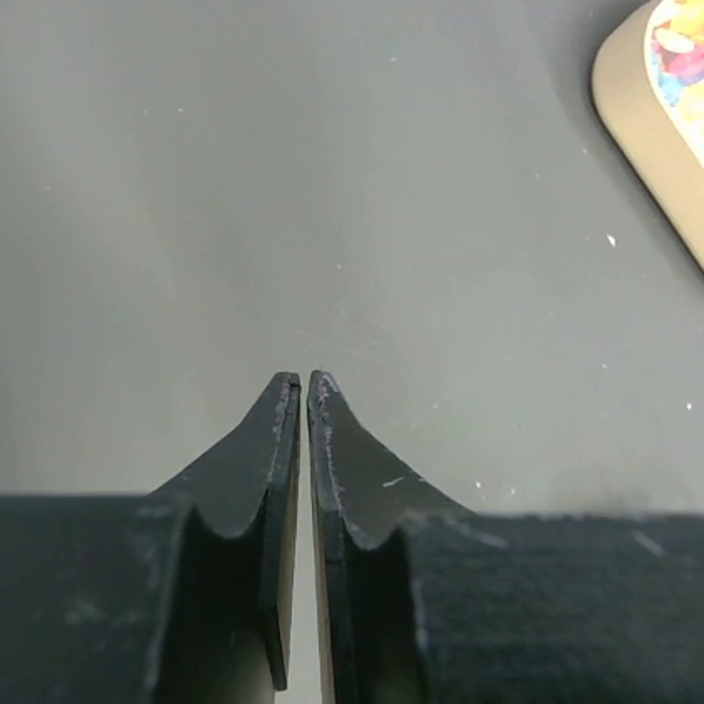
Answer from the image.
<question>After going 10 cm forward, am I still short of the tan tray seen at x=669, y=160?
[A] Yes
[B] No</question>
<answer>[A]</answer>
<question>On which side, left or right, of the fingers is the tan tray seen at x=669, y=160?
[A] left
[B] right</question>
<answer>[B]</answer>
